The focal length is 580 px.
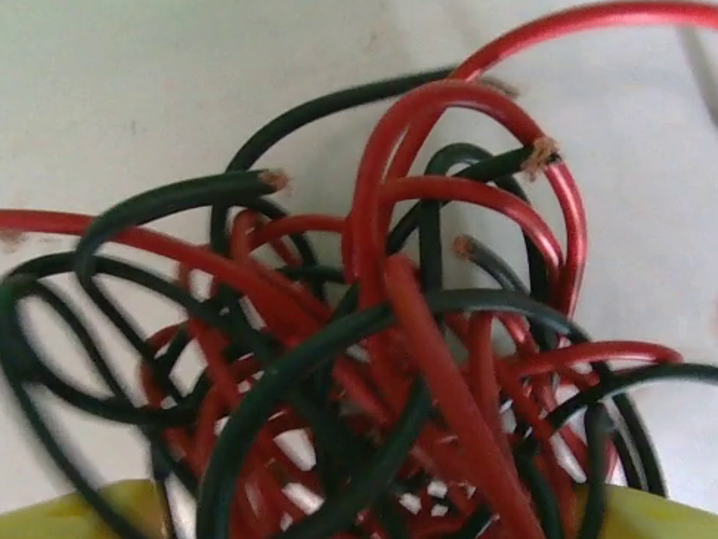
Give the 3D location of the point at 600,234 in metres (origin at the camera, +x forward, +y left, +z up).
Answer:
(0.121, -0.050, 0.007)

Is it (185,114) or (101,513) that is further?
(185,114)

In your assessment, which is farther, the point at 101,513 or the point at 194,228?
the point at 194,228

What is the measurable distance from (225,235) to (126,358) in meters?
0.053

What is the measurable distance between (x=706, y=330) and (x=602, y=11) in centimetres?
6.9

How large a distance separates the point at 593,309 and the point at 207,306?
0.265 feet

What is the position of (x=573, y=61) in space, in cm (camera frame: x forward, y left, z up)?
(11.6, -4.2, 4.1)

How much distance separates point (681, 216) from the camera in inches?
4.67

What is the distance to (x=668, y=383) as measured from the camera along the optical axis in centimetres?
12.5

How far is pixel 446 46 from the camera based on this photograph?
0.119 metres

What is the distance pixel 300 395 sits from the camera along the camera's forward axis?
80 mm

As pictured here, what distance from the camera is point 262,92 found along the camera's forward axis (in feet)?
0.410

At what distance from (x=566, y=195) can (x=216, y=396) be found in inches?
2.94

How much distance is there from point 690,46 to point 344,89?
0.067 meters

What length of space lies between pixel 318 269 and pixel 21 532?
7.1cm

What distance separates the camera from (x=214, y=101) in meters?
0.127

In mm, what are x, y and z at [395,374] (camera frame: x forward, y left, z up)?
(83, -5, -15)

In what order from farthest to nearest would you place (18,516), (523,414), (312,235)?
1. (312,235)
2. (523,414)
3. (18,516)

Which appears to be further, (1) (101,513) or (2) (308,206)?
(2) (308,206)

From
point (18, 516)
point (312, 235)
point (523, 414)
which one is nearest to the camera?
point (18, 516)

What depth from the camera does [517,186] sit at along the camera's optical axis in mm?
113

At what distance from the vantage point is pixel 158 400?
107 mm

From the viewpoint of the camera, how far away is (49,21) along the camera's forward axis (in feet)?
0.420
